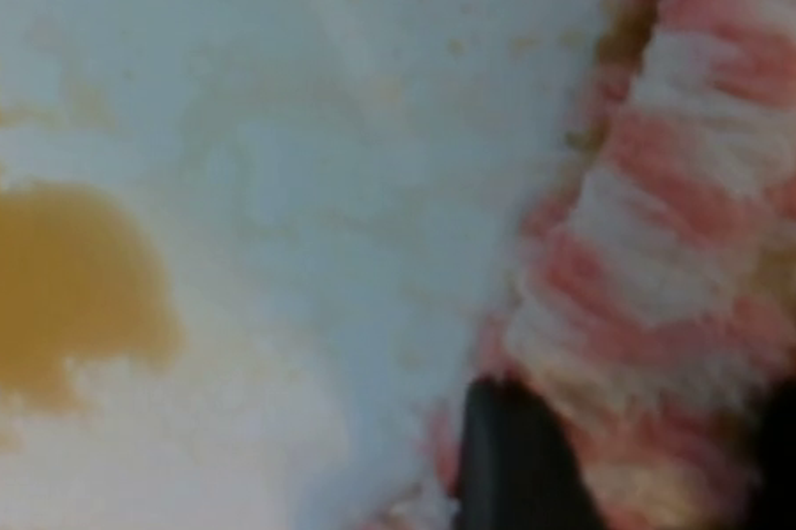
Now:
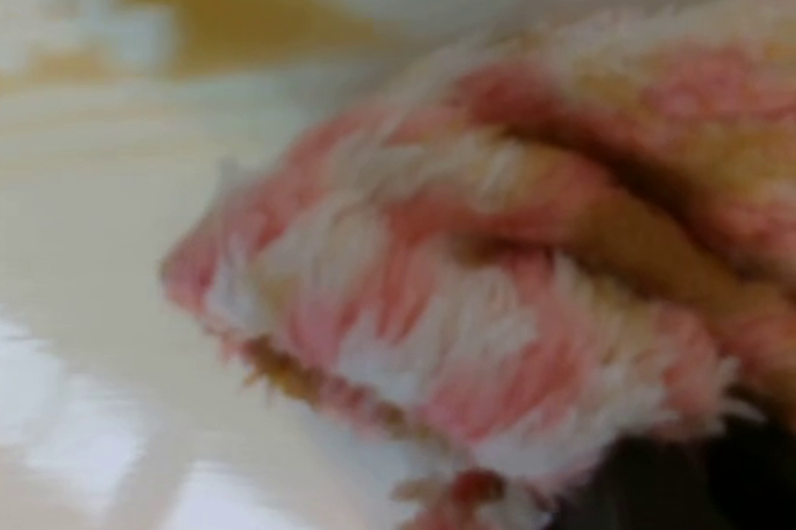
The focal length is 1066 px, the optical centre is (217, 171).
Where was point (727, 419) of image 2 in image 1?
on the gripper
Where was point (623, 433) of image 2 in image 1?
on the gripper
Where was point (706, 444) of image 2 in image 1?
on the gripper
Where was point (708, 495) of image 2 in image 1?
on the gripper
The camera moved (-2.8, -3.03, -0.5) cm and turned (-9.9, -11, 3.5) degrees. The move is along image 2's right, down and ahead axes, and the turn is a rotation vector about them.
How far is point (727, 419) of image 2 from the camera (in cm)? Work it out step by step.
Same point in image 1: it moves with the camera, so can't triangulate
Estimated depth ≈ 10.2 cm
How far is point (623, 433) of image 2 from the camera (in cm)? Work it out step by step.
Same point in image 1: it moves with the camera, so can't triangulate
Estimated depth ≈ 10.0 cm
